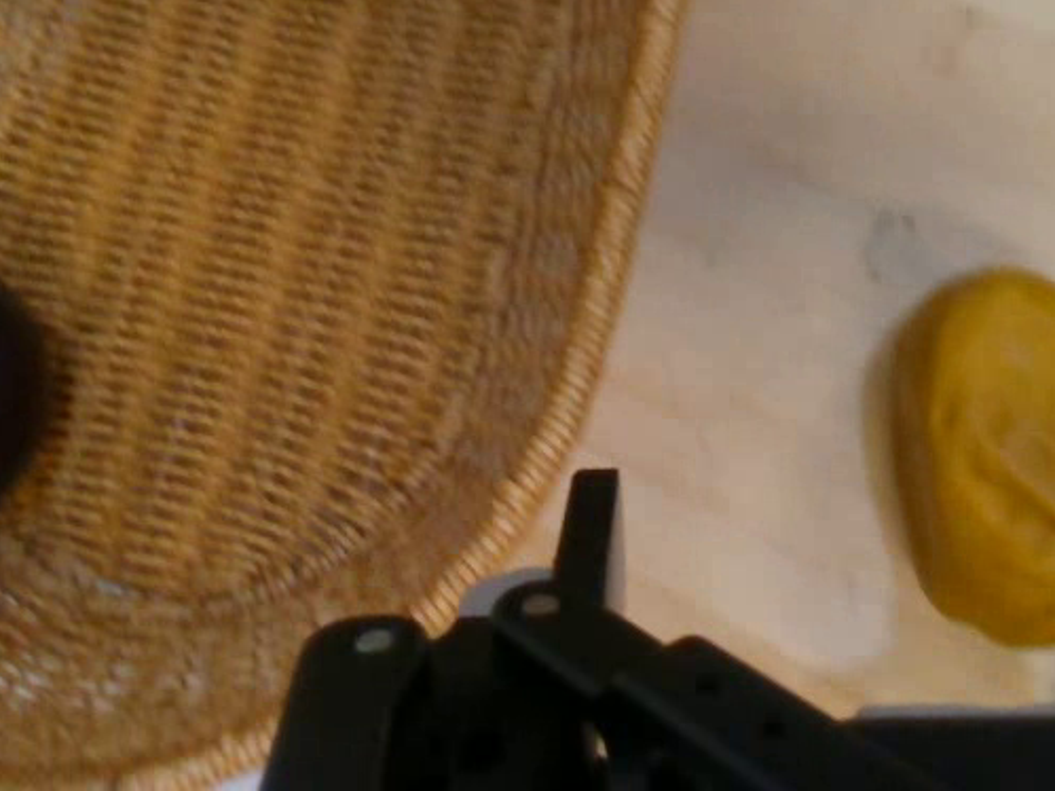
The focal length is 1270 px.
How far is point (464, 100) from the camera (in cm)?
38.3
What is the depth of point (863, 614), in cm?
33.1
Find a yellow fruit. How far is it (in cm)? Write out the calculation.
Position in the image: (1015, 443)
Edges: (981, 276), (1054, 641)
Span in pixels = sqrt((1054 - 981)^2 + (641 - 276)^2) = 372 px
Real span ≈ 8.4 cm
Distance = focal length * real span / span in pixels = 1270 * 8.4 / 372 = 28.7 cm
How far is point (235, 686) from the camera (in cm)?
33.4
